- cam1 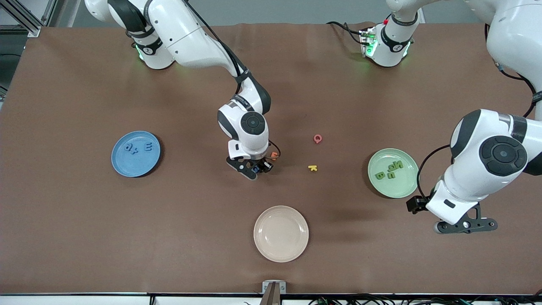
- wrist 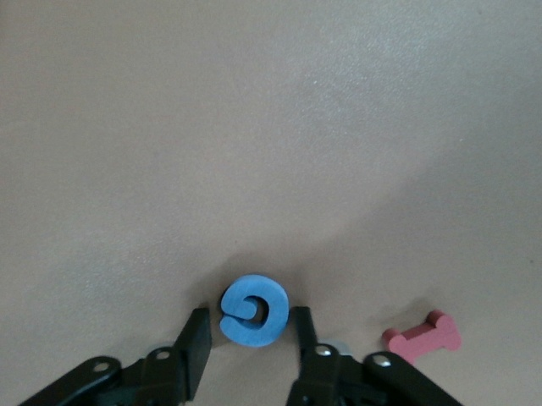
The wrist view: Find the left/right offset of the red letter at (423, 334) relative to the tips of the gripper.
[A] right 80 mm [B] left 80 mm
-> [A]
